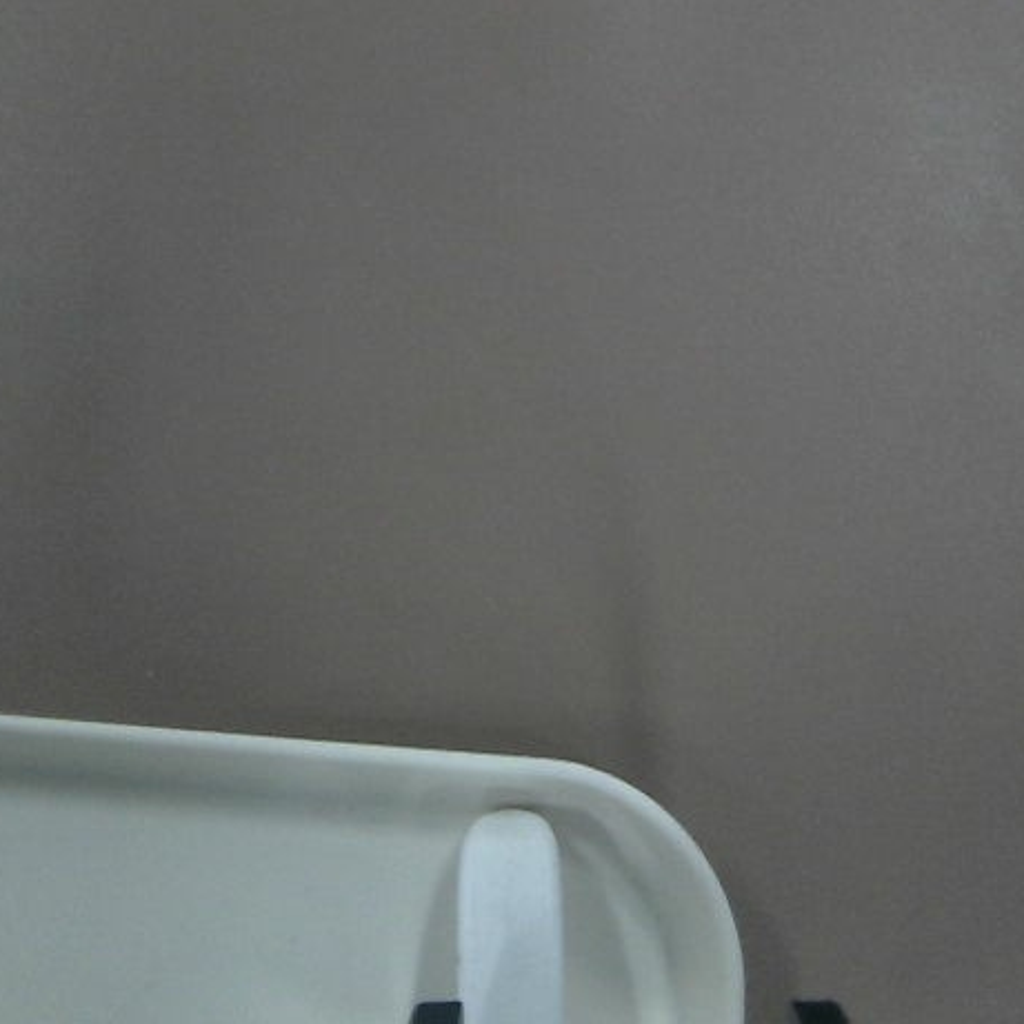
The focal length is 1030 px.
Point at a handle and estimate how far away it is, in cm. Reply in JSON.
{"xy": [509, 911], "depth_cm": 17.3}
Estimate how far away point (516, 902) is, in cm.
17.3
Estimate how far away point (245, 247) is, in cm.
23.0
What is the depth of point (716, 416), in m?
0.222
